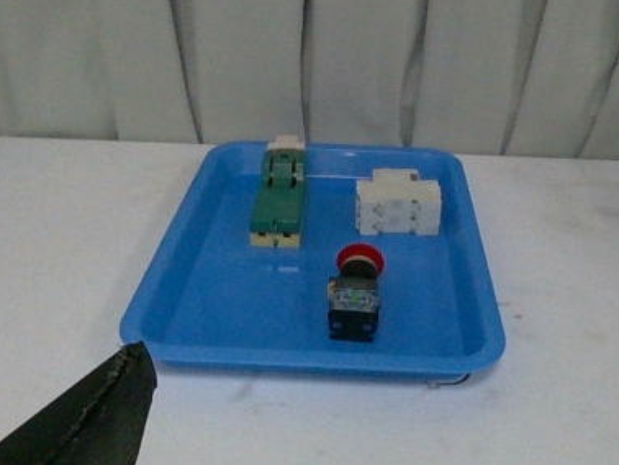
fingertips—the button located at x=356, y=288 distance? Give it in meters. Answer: around 0.376 m
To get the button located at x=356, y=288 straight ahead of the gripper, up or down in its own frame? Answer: down
